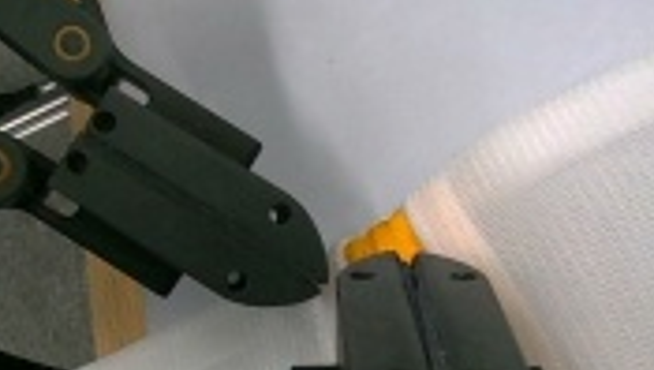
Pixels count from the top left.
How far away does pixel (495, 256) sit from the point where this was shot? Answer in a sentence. The estimated depth of pixel (495, 256) from the camera is 127 mm.
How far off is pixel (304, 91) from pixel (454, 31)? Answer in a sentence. In the real scene, pixel (454, 31) and pixel (304, 91) are separated by 30 mm, point to point.
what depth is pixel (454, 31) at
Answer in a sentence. Looking through the camera, pixel (454, 31) is about 154 mm away.
